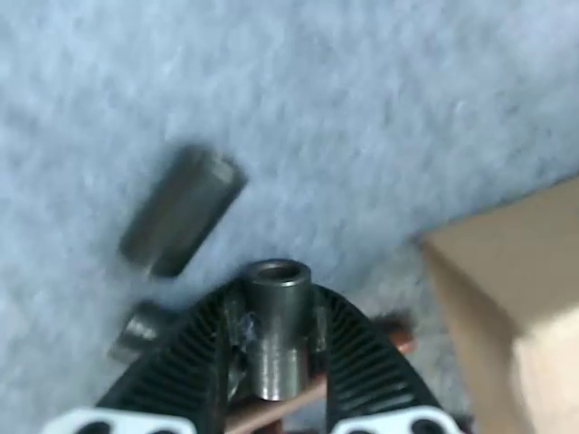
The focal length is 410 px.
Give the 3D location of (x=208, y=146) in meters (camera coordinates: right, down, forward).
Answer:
(-0.023, -0.018, 0.104)

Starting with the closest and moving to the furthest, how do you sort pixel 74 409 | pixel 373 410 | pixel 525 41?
pixel 373 410 → pixel 525 41 → pixel 74 409

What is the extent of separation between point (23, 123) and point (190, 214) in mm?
48

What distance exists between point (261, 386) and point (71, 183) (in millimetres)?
72

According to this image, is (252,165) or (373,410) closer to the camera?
(373,410)

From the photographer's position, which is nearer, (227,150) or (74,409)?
(227,150)

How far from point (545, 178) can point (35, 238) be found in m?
0.139

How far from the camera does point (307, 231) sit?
113 millimetres

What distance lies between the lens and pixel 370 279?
0.388 ft

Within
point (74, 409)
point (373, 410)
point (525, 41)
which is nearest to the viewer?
point (373, 410)

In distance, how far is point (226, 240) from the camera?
112 millimetres

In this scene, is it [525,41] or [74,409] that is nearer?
[525,41]

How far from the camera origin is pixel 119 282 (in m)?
0.115

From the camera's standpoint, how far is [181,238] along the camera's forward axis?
0.097 m

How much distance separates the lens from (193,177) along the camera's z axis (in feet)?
0.301

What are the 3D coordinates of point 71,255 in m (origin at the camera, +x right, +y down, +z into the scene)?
(-0.062, 0.010, 0.112)

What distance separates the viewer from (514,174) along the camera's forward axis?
11.1 cm

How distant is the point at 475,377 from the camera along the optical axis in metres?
0.111

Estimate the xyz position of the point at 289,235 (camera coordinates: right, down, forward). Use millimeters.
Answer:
(-3, 5, 113)

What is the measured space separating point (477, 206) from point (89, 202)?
104 mm

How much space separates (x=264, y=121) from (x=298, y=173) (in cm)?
1.6

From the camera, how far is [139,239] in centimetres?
9.7
